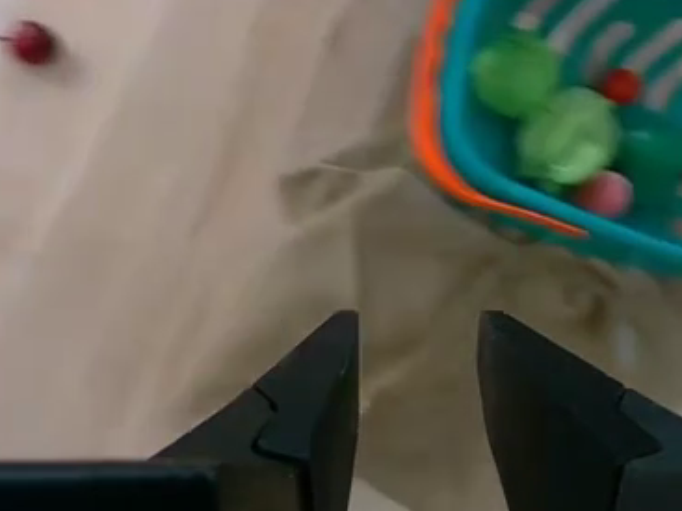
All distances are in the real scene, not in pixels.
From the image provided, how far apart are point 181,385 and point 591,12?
0.315m

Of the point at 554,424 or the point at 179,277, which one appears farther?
the point at 179,277

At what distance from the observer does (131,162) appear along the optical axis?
1.068 ft

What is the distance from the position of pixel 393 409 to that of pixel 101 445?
15.0 centimetres

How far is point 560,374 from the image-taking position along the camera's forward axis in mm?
78

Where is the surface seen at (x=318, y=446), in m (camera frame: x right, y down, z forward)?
(-0.002, 0.020, 0.065)

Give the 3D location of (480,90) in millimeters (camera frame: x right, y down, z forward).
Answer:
(81, -96, 343)

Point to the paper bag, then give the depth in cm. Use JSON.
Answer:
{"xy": [521, 300], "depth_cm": 33.9}

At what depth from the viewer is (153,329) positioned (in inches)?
12.57

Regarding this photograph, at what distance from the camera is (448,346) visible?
317mm

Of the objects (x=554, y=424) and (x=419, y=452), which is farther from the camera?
(x=419, y=452)

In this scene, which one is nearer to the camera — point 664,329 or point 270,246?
point 270,246

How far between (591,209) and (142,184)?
0.824ft

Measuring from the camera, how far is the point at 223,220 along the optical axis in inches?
13.05

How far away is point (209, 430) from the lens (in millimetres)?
65

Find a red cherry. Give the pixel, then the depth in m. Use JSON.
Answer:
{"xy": [34, 41], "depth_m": 0.310}

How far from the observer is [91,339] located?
1.029 feet

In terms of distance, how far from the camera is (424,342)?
31.3 centimetres

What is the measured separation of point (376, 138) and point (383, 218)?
0.060 meters
